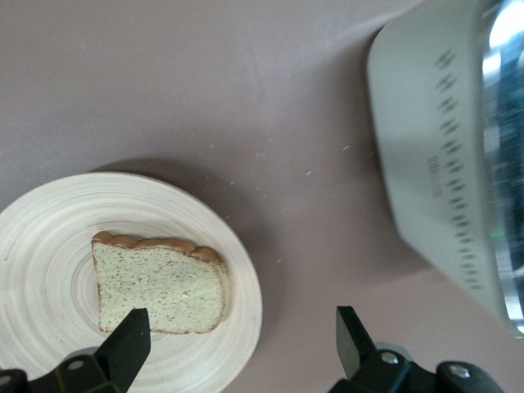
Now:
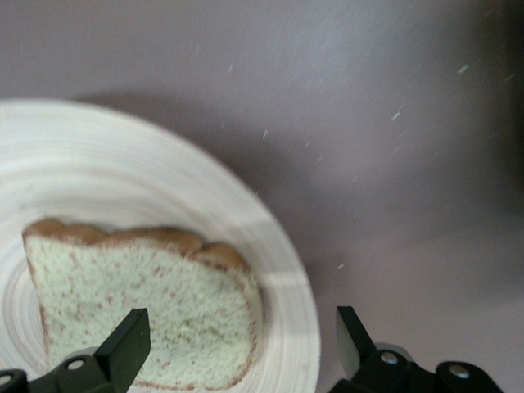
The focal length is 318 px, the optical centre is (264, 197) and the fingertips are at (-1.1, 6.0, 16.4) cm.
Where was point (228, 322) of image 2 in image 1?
[209, 292]
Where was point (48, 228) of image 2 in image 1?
[105, 238]
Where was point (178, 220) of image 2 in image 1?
[181, 233]
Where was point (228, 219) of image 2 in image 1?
[209, 234]
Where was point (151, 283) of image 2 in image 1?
[165, 270]
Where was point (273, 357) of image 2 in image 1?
[236, 312]
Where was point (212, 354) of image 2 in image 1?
[200, 311]
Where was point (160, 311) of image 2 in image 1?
[170, 286]
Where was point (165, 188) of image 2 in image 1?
[174, 216]
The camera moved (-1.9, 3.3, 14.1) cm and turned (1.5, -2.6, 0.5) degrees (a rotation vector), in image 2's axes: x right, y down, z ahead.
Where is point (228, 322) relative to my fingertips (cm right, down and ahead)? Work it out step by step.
Same point in image 1: (209, 292)
Lens distortion: small
Without the rotation = (209, 292) rotated by (-1.5, 2.6, -0.5) degrees = (224, 301)
Parallax in y = 301 − 322 = -21 px
Pixels from centre = 301 − 197 = 104 px
Depth = (focal length × move down − pixels from centre × move ahead) ÷ parallax = (318 × 3.3 − 104 × 14.1) ÷ (-21) = (1049.4 − 1466.4) ÷ (-21) = -417 ÷ (-21) = 19.9 cm
Right of the camera = (x − centre x) × depth ÷ focal length = (228 − 264) × 19.9 ÷ 318 = -2.3 cm
Down from the camera = (y − centre y) × depth ÷ focal length = (322 − 197) × 19.9 ÷ 318 = 7.8 cm
From the fingertips = (right, down, depth) − fingertips = (-2.3, 7.8, 19.9) − (-1.1, 6.0, 16.4) = (-1.2, 1.8, 3.5) cm
Between the fingers? no
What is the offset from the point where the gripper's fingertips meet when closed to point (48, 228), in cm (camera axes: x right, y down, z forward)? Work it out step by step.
Same point in image 1: (105, 238)
Lens distortion: small
Without the rotation = (105, 238) rotated by (-1.5, 2.6, -0.5) degrees = (122, 247)
Parallax in x = 122 − 48 = 74 px
Pixels from centre = 122 − 264 = -142 px
Depth = (focal length × move right − pixels from centre × move ahead) ÷ parallax = (318 × (-1.9) − (-142) × 14.1) ÷ 74 = (-604.2 − (-2002.2)) ÷ 74 = 1398 ÷ 74 = 18.9 cm
Right of the camera ≈ -13.0 cm
Down from the camera ≈ 1.8 cm
From the fingertips = (right, down, depth) − fingertips = (-13.0, 1.8, 18.9) − (-1.1, 6.0, 16.4) = (-11.9, -4.2, 2.5) cm
Between the fingers? no
